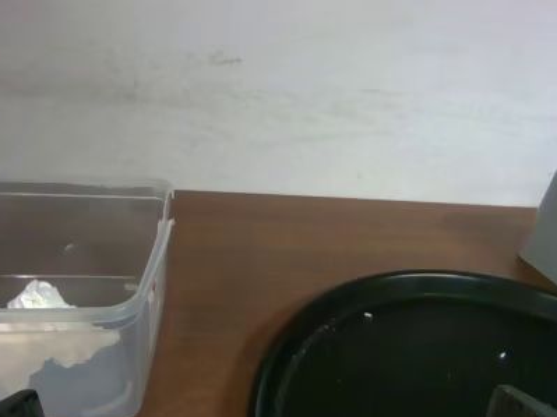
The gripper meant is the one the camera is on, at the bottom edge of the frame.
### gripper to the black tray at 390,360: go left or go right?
right

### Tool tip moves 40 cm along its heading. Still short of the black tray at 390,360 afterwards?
no

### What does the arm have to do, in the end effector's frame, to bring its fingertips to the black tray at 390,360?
right by 9.3 cm, down by 15.6 cm, forward by 20.5 cm

